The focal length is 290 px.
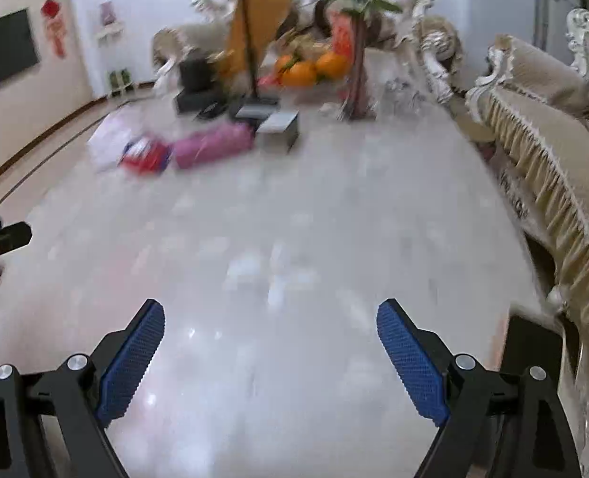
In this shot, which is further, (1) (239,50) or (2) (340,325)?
(1) (239,50)

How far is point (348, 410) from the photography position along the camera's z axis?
0.555ft

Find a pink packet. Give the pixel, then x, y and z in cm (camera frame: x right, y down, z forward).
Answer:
[213,144], at (-11.8, -13.9, 40.0)

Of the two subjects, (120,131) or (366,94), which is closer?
(120,131)

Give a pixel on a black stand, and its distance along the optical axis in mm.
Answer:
(249, 54), 487 mm

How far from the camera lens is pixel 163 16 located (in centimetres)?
224.5

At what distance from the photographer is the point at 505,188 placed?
918mm

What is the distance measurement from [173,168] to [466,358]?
43.3 cm

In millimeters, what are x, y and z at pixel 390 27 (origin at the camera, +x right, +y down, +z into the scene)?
(620, -1279, 1364)

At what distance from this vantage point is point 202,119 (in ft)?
1.80

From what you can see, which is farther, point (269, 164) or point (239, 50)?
point (239, 50)

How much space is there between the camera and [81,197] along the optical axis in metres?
0.37

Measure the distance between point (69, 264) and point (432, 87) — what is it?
1444 mm

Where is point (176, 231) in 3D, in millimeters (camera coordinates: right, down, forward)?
(-129, -7, 303)

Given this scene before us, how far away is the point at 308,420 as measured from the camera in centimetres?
16.5

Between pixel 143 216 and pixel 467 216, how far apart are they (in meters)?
0.39

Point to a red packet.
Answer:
[144,155]

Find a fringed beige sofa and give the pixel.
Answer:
(561, 177)

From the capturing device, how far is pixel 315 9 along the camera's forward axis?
136.4cm

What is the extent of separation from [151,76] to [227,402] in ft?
12.36

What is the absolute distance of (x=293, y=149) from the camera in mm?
429
